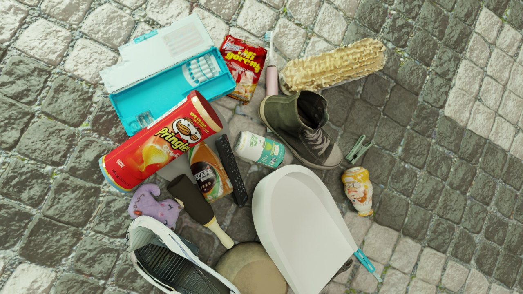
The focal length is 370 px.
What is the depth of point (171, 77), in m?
0.708
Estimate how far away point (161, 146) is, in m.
0.636
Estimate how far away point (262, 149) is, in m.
0.761
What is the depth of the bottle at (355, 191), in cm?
85.6
